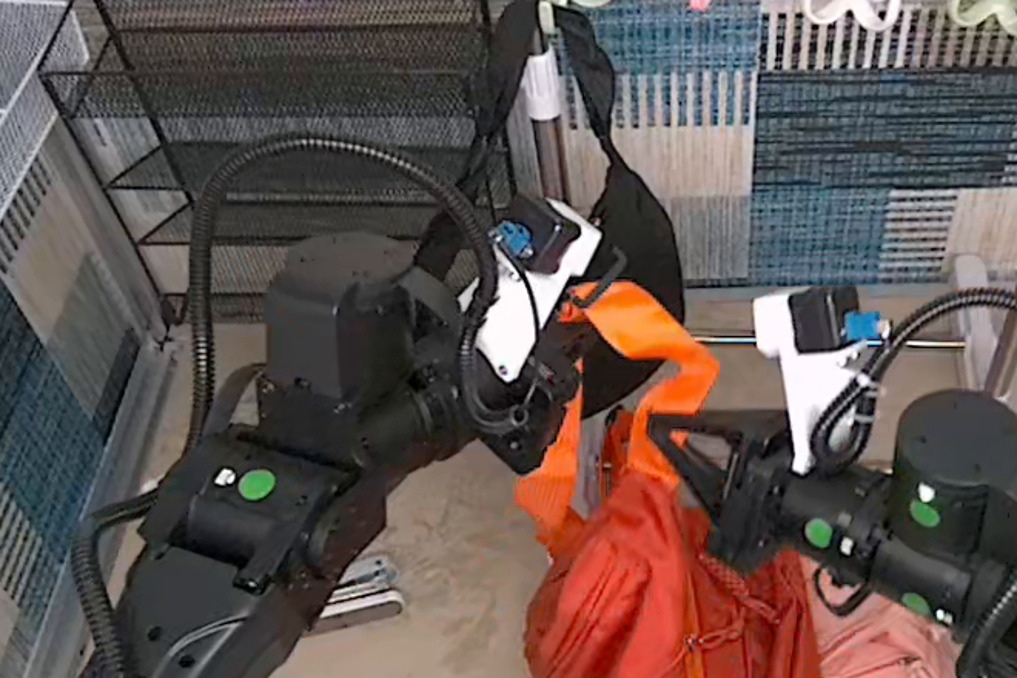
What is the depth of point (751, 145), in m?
1.13
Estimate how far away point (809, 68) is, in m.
1.07
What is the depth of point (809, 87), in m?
1.08
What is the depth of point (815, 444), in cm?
58.6
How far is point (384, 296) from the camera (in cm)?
51.9
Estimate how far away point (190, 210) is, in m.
1.12
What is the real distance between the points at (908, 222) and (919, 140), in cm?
10.2
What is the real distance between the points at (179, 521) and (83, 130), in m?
0.75
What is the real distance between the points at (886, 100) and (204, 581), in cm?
81.8
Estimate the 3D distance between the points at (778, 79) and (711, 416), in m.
0.54
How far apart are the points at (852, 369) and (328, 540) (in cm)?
26.3
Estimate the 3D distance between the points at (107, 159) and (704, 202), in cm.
57.8
